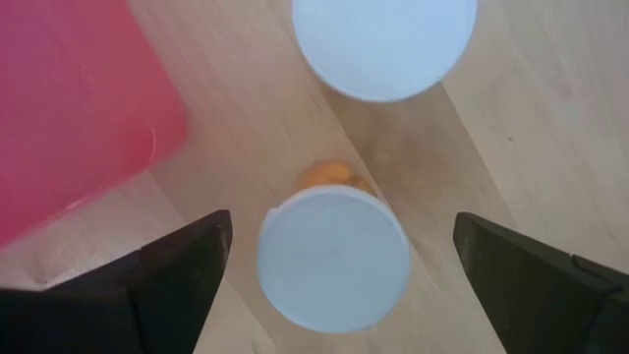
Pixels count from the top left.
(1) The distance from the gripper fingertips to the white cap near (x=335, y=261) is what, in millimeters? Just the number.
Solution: 18
